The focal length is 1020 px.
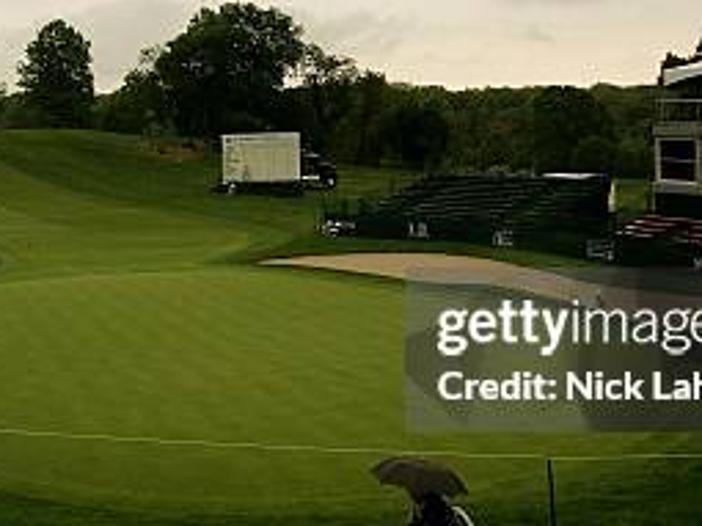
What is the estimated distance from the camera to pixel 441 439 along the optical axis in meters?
19.4

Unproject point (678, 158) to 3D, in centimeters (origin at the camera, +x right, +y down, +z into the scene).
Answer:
(1634, -537, 5271)

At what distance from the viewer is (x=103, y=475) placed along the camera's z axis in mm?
16812

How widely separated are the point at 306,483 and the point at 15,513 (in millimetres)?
4577

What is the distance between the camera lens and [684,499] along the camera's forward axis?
54.1 feet

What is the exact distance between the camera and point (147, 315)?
29.8 meters

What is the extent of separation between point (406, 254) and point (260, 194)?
1267 inches

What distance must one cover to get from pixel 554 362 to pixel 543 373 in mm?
1498

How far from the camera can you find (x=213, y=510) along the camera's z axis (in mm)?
15450

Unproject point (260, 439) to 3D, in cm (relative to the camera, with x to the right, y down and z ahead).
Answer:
(-170, 320, 1898)

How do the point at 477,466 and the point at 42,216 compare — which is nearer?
the point at 477,466

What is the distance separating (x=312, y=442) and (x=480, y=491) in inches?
137

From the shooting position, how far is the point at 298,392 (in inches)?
867

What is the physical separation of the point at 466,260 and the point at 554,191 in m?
13.7

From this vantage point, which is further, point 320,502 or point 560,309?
point 560,309

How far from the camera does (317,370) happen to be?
942 inches

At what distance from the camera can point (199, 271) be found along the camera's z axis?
41.6 m

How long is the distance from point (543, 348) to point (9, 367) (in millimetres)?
14238

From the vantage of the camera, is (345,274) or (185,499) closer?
(185,499)

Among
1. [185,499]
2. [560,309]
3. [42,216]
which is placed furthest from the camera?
[42,216]

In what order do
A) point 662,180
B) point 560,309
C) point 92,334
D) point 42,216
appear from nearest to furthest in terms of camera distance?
point 92,334 → point 560,309 → point 662,180 → point 42,216

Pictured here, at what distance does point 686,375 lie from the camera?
1000 inches

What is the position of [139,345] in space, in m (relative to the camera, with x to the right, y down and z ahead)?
(-5.42, 2.09, 25.81)
